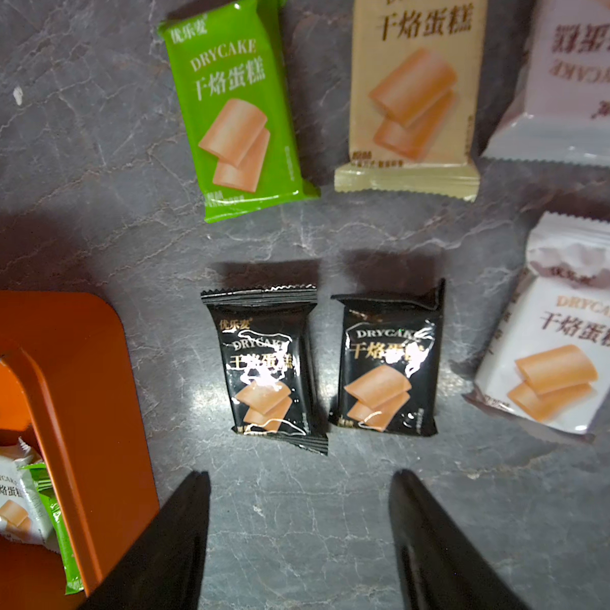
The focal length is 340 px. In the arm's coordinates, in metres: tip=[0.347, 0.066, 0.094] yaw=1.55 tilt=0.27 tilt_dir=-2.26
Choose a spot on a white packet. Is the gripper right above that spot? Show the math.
White packet: at (601, 274)
Going straight down, the gripper lands at: (333, 355)
Gap right in the picture: about 0.102 m
Gap up in the picture: about 0.048 m
Picture right, in the arm's axes = (cos(yaw), sin(yaw)) = (cos(1.55), sin(1.55)) = (0.021, 1.000)
Picture up, in the arm's axes = (-sin(yaw), cos(yaw)) = (-1.000, 0.021)
Move = gap right * picture right + gap up * picture up = 0.102 * (0.021, 1.000) + 0.048 * (-1.000, 0.021) = (-0.046, 0.103) m
New position = tip + move = (0.347, 0.066) + (-0.046, 0.103) = (0.301, 0.169) m
Length of the move = sqrt((-0.046)^2 + 0.103^2) = 0.113 m
Lined up (within 0.02 m)? 0.113 >= 0.02, so no
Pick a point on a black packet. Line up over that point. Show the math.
Black packet: at (391, 325)
Going straight down, the gripper lands at: (333, 355)
Gap right in the picture: about 0.025 m
Gap up in the picture: about 0.026 m
Picture right, in the arm's axes = (cos(yaw), sin(yaw)) = (cos(1.55), sin(1.55)) = (0.021, 1.000)
Picture up, in the arm's axes = (-sin(yaw), cos(yaw)) = (-1.000, 0.021)
Move = gap right * picture right + gap up * picture up = 0.025 * (0.021, 1.000) + 0.026 * (-1.000, 0.021) = (-0.025, 0.026) m
New position = tip + move = (0.347, 0.066) + (-0.025, 0.026) = (0.322, 0.092) m
Length of the move = sqrt((-0.025)^2 + 0.026^2) = 0.036 m
Lined up before moving (within 0.02 m)? 0.036 >= 0.02, so no
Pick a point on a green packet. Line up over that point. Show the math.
Green packet: at (221, 45)
Going straight down, the gripper lands at: (333, 355)
Gap right in the picture: about -0.045 m
Gap up in the picture: about 0.124 m
Picture right, in the arm's axes = (cos(yaw), sin(yaw)) = (cos(1.55), sin(1.55)) = (0.021, 1.000)
Picture up, in the arm's axes = (-sin(yaw), cos(yaw)) = (-1.000, 0.021)
Move = gap right * picture right + gap up * picture up = -0.045 * (0.021, 1.000) + 0.124 * (-1.000, 0.021) = (-0.125, -0.042) m
New position = tip + move = (0.347, 0.066) + (-0.125, -0.042) = (0.222, 0.024) m
Length of the move = sqrt((-0.125)^2 + (-0.042)^2) = 0.132 m
Lined up before moving (within 0.02 m)? 0.132 >= 0.02, so no
